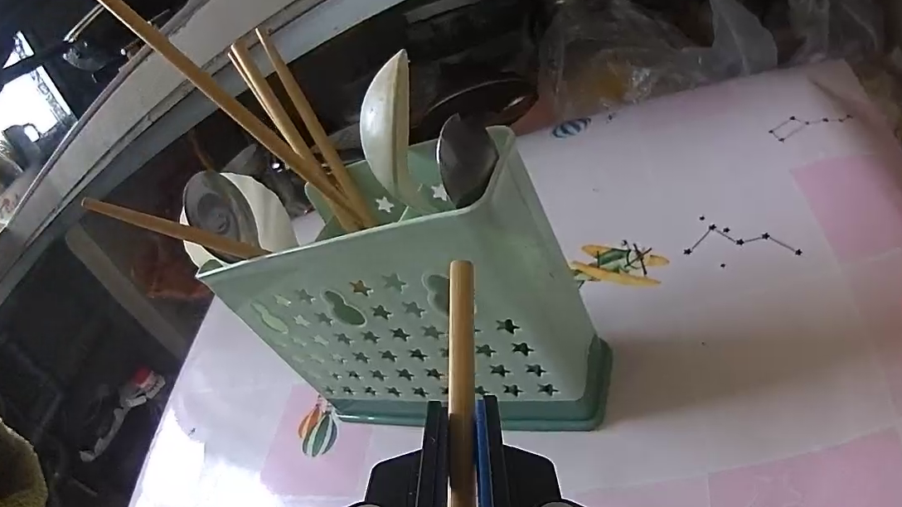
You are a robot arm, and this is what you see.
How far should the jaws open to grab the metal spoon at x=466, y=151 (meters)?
Roughly 0.021 m.
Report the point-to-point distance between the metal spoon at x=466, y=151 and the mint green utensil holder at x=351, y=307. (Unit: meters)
Just about 0.100 m.
